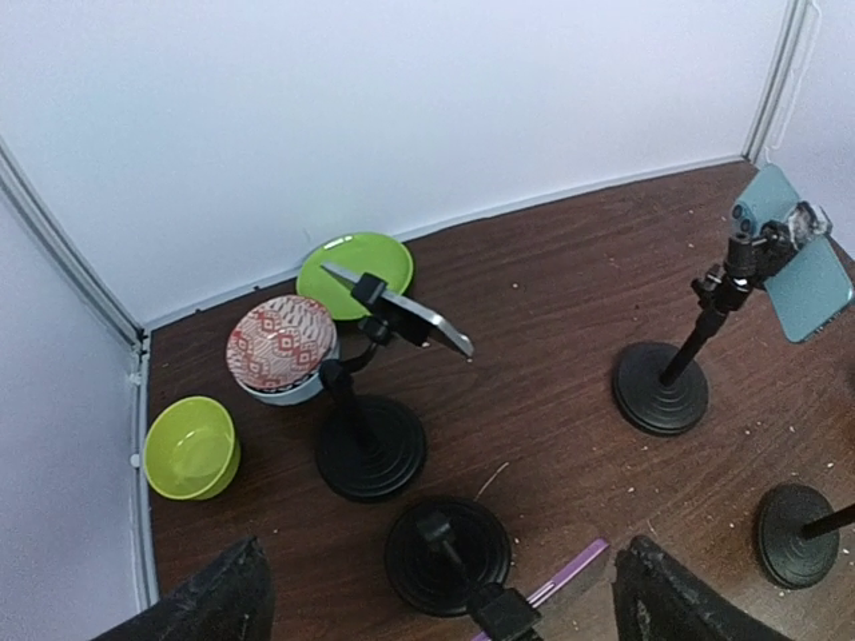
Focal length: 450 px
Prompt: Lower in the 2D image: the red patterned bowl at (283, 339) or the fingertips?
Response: The fingertips.

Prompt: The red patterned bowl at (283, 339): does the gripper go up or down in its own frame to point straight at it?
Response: down

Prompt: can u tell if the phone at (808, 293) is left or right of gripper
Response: right

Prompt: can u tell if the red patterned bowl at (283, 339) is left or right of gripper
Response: left

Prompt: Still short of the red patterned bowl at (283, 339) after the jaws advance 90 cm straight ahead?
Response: No.

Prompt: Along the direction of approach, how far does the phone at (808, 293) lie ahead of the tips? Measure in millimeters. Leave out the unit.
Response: 186

